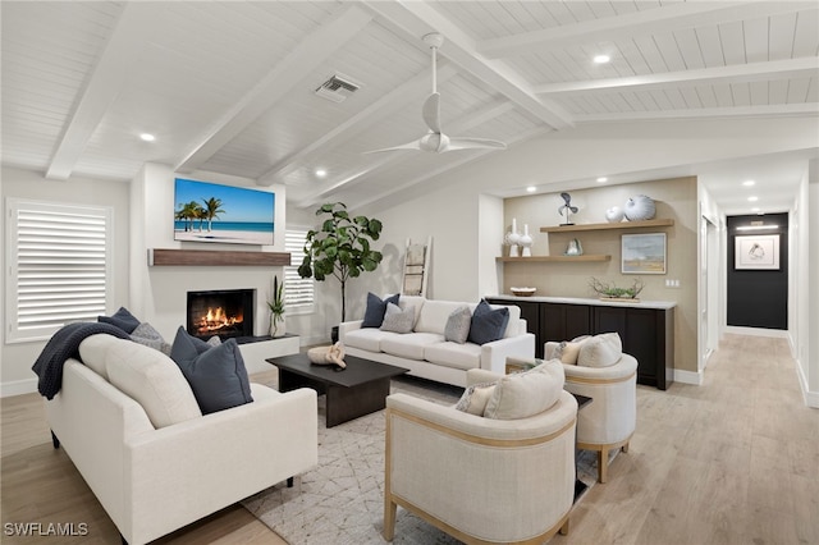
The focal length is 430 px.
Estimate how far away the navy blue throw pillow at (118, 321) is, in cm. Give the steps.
Endpoints: (98, 316), (134, 331)
Actual span: about 29.7 cm
Span in pixels = sqrt((134 - 98)^2 + (331 - 316)^2) = 39 px
Distance from the camera = focal length * actual span / span in pixels = 430 * 29.7 / 39 = 327.5 cm
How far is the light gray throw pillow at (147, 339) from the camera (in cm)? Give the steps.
Endpoints: (129, 335), (170, 352)
Actual span: about 31.9 cm
Span in pixels = sqrt((170 - 129)^2 + (352 - 335)^2) = 44 px
Distance from the camera = focal length * actual span / span in pixels = 430 * 31.9 / 44 = 311.8 cm
